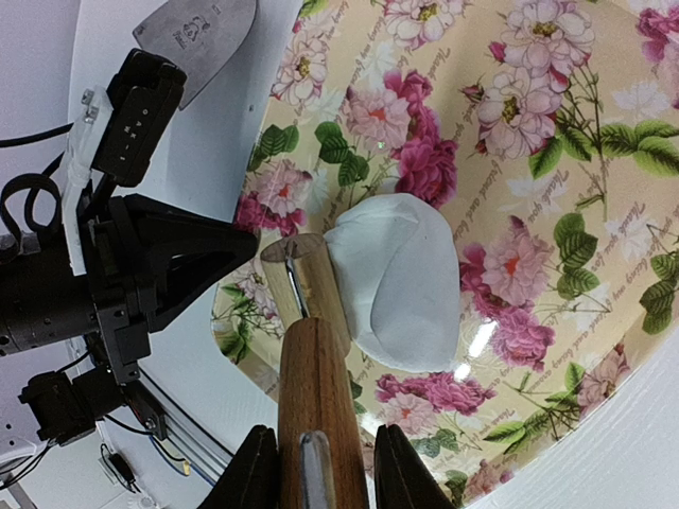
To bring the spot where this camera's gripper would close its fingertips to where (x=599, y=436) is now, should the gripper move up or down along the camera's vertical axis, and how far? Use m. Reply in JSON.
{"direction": "down", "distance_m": 0.043}

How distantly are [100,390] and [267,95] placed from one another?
41.6 centimetres

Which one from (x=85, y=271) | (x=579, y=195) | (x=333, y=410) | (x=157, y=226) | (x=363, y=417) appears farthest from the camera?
(x=363, y=417)

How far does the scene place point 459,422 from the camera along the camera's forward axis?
18.0 centimetres

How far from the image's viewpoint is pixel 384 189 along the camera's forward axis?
16.8 cm

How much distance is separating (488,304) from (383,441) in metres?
0.096

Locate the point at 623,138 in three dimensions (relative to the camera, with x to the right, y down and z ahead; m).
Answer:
(0.113, -0.045, 0.106)

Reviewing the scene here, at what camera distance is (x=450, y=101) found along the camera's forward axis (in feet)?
0.460

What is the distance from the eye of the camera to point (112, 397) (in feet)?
1.290

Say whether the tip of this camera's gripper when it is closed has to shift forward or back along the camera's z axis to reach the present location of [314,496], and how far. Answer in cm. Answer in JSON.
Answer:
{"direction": "back", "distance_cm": 2.9}

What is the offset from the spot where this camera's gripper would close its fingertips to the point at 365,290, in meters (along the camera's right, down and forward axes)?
(0.012, -0.036, 0.061)

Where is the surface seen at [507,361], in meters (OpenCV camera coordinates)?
(0.084, 0.051, 0.157)

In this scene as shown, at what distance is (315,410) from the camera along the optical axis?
0.319 feet

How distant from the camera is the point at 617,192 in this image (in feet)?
0.370

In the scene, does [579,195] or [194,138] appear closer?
[579,195]

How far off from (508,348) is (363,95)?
13.7cm

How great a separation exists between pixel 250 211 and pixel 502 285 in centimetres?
14.8

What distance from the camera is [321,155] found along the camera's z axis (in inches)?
7.17

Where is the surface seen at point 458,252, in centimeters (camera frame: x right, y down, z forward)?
(5.7, -0.1, 15.8)

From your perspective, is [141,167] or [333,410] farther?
[141,167]

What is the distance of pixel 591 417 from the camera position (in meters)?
0.140

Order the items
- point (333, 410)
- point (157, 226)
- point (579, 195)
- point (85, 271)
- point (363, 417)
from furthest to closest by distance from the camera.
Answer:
point (363, 417) > point (157, 226) > point (85, 271) > point (579, 195) > point (333, 410)

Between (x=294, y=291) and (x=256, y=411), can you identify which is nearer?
(x=294, y=291)

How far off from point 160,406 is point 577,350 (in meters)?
0.432

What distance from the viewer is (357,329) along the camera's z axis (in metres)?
0.159

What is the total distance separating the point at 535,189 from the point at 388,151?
68 millimetres

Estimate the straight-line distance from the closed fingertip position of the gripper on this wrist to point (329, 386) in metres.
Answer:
0.018
